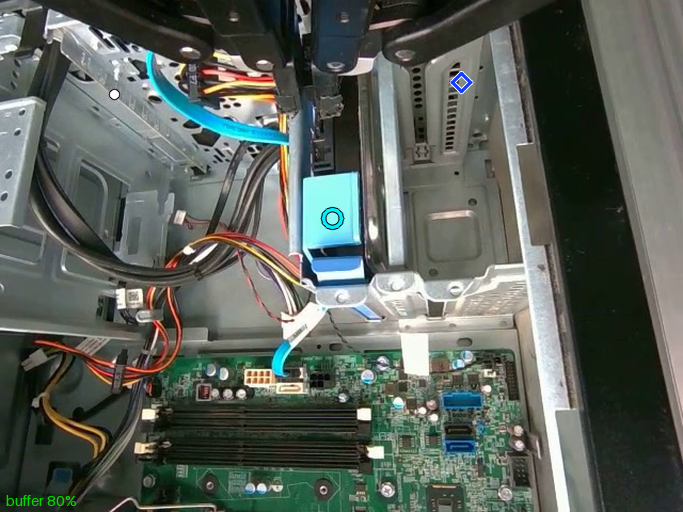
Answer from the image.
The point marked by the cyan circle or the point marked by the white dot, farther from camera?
point marked by the white dot

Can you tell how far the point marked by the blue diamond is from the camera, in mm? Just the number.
222

